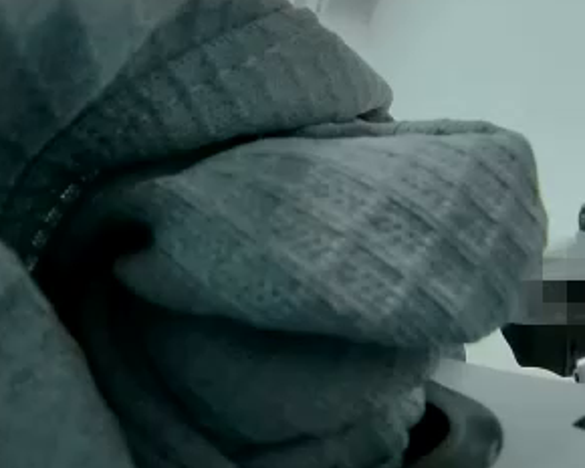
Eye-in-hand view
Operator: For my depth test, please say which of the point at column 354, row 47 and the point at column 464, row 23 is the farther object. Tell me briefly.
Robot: The point at column 354, row 47.
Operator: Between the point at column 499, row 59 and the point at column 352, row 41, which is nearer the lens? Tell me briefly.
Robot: The point at column 499, row 59 is nearer the lens.
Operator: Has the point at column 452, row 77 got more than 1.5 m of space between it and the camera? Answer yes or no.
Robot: no
